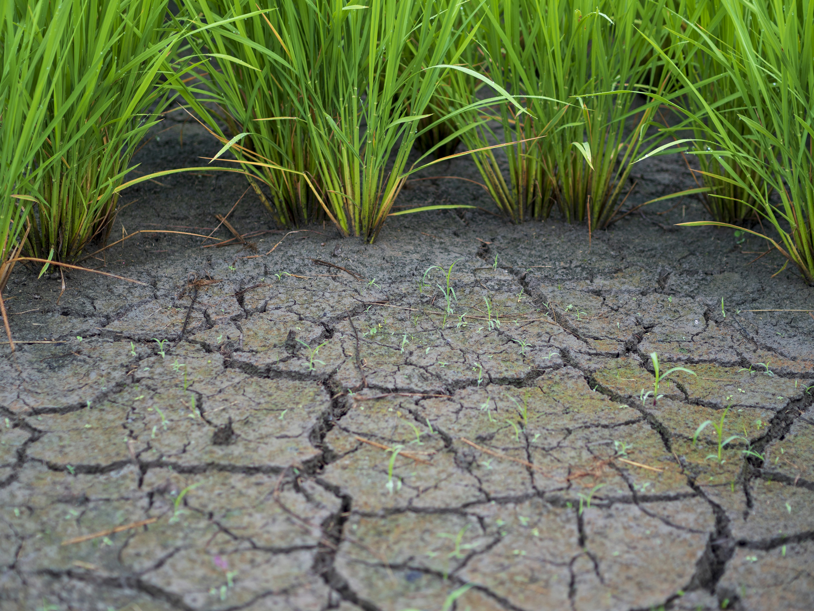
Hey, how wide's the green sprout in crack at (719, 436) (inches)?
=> ~1.8 inches
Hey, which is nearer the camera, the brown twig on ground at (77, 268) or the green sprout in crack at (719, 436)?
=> the green sprout in crack
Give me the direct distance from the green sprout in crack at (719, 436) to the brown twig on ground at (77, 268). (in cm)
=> ~61.0 centimeters
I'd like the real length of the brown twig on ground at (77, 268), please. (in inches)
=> ~4.9 inches
